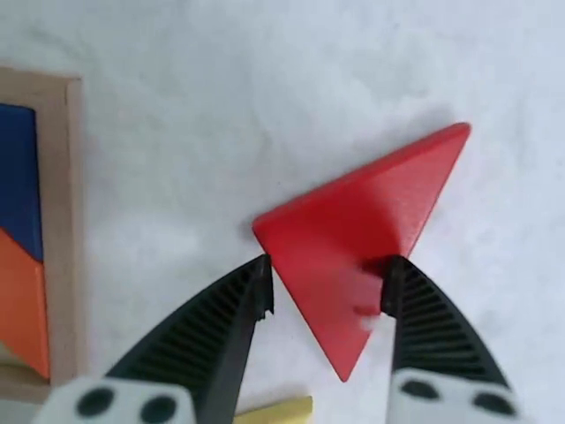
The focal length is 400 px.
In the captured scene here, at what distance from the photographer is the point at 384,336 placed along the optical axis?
137mm

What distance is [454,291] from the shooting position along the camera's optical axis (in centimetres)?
12.9

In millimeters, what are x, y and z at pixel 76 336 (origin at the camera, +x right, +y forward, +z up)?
(-74, 138, -43)

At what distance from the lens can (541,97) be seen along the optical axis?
0.107 meters

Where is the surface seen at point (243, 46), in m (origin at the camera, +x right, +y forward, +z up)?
(-0.013, 0.106, 0.044)

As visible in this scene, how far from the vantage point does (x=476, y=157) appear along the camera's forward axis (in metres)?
0.113

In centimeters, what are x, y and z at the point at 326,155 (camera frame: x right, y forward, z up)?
(1.0, 11.5, 1.6)

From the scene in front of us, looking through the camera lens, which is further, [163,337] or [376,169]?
[376,169]

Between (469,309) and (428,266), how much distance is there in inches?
0.85

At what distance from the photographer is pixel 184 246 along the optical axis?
0.128m

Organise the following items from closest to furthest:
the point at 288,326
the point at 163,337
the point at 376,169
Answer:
the point at 163,337, the point at 376,169, the point at 288,326

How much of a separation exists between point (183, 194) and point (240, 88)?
0.119ft

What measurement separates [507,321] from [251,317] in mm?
86

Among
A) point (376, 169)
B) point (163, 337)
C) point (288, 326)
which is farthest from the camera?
point (288, 326)

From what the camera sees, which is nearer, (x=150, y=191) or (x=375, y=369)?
(x=150, y=191)

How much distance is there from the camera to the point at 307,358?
142mm

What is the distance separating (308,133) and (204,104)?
0.030 metres

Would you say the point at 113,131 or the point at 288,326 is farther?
the point at 288,326

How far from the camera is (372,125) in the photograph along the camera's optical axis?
0.111 meters

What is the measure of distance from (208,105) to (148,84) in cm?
1.7

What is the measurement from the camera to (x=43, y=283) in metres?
0.129

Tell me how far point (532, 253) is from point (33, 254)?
15.4cm

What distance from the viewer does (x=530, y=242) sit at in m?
0.122
